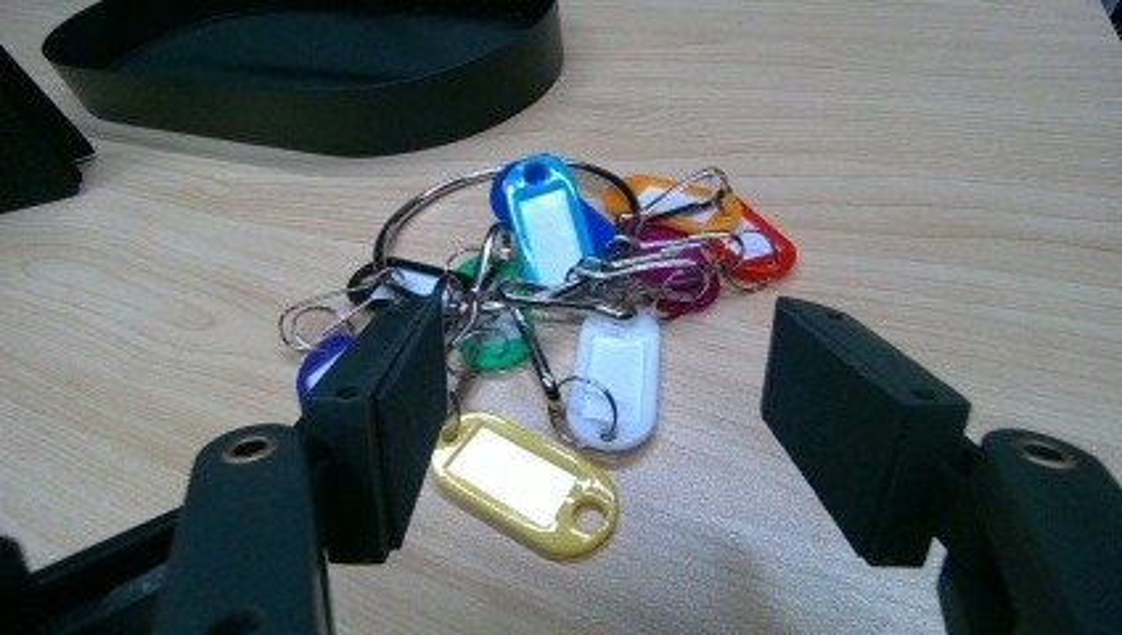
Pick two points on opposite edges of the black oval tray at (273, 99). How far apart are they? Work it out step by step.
True size ≈ 24.4 cm
Edge pixels: (64, 78), (554, 78)
Size in pixels = 554 - 64 = 490 px
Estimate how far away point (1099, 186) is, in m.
0.180
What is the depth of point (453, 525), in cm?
12.9
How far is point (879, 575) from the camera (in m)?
0.111
